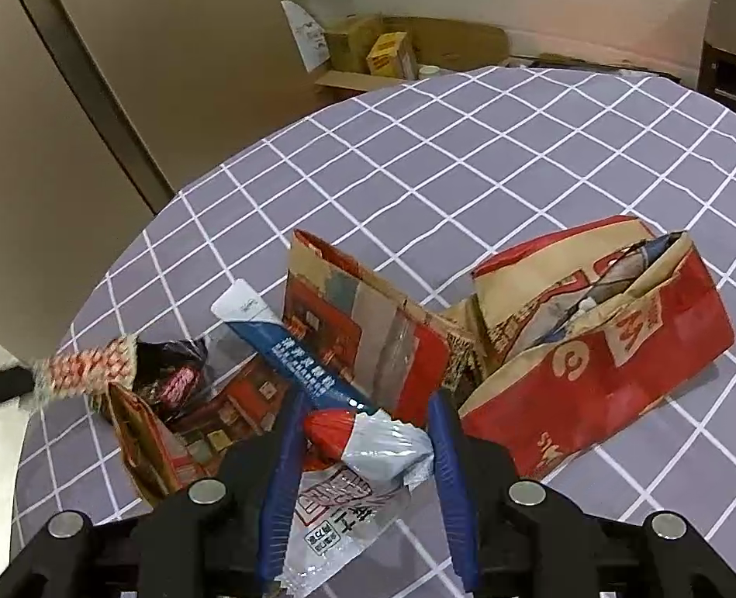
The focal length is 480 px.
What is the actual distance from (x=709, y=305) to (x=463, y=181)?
0.515 ft

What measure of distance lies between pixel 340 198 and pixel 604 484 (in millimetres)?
213

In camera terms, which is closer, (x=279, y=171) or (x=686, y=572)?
(x=686, y=572)

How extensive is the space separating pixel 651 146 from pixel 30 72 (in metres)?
0.827

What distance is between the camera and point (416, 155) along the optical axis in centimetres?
29.3

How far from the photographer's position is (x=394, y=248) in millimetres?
249

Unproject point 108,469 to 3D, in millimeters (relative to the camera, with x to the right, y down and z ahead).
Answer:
(-133, 89, 208)

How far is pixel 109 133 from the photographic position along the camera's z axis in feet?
2.437

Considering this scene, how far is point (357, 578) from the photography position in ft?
0.512

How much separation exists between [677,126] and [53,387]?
40.9 centimetres

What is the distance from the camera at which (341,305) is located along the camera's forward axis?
19.4 cm

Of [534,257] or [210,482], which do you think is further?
[534,257]

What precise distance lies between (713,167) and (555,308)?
0.598 feet

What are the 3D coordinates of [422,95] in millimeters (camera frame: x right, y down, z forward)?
(41, -152, 332)

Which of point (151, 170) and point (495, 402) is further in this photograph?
point (151, 170)

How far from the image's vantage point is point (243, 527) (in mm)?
72

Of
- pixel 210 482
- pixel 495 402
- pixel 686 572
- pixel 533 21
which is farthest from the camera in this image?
pixel 533 21

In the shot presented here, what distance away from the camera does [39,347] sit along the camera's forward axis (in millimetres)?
763

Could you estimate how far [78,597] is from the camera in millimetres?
52

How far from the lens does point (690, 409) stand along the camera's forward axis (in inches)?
6.22

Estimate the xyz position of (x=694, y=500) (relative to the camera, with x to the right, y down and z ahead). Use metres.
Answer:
(0.122, 0.077, 0.137)

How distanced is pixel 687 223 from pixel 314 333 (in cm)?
20.0

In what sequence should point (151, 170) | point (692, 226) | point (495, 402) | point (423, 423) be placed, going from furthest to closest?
1. point (151, 170)
2. point (692, 226)
3. point (423, 423)
4. point (495, 402)
